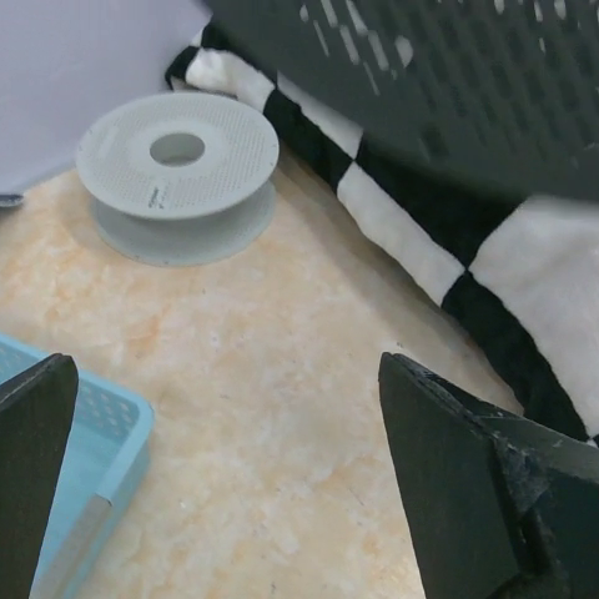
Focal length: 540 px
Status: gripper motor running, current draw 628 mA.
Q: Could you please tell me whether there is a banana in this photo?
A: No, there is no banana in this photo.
Q: For alignment with the grey spool located at <176, 175>, is a left correction of the hand required? Write 1 for yes and 0 for no.
A: 1
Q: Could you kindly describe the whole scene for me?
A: A grey spool lies flat on a beige, marbled surface near a pale wall, with part of a light blue plastic basket at the left. A soft black-and-white checked item runs along the right side. Dark gripper jaws come in from the lower left and right, and a blurry dark perforated object hangs across the top.
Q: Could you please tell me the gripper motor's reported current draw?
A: The reported current draw is 628 mA.
Q: What left-right shift would put the TCP in line with the blue basket located at <107, 406> in inches? No need to be exact.
A: left by 3 in
Q: Give me the depth of the blue basket located at <107, 406>. Measure in inches. No need to be exact.
A: roughly 14 in
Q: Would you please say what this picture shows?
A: It shows a grey spool, part of a light blue basket and a black-and-white checked fabric item on a beige marbled surface, with dark gripper parts at the edges.
